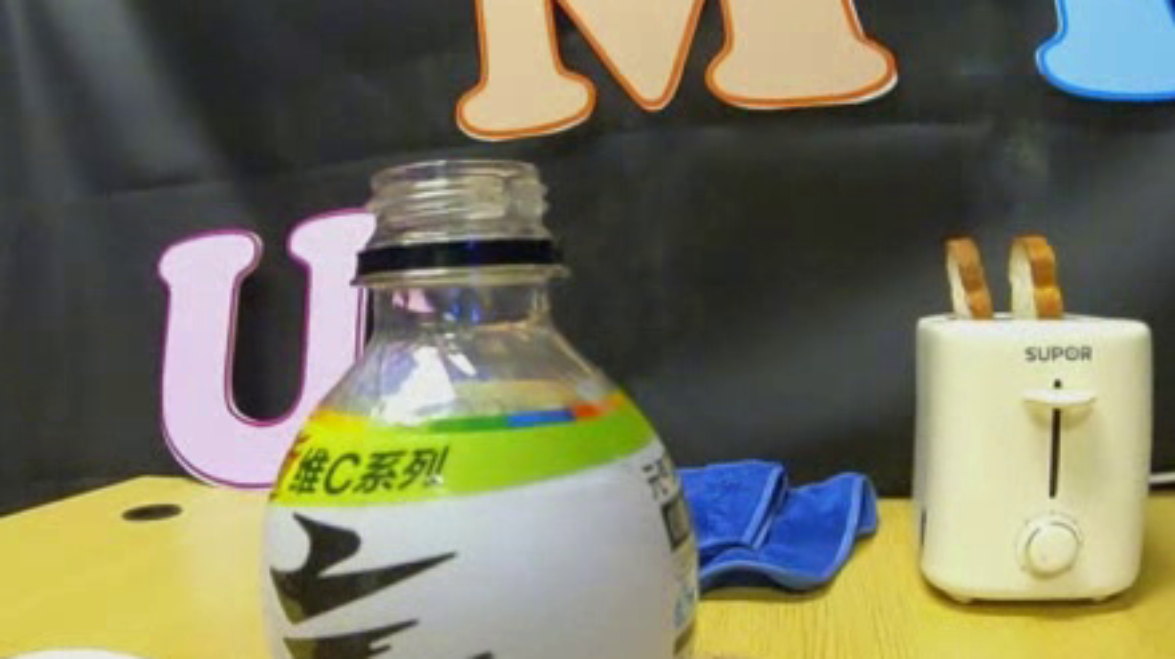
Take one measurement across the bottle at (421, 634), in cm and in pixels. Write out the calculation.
Physical span ≈ 5.7 cm
Edges: (271, 634), (690, 634)
Span in the image = 690 − 271 = 419 px
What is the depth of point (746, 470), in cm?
65.5
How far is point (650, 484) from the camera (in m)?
0.11
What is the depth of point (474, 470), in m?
0.10
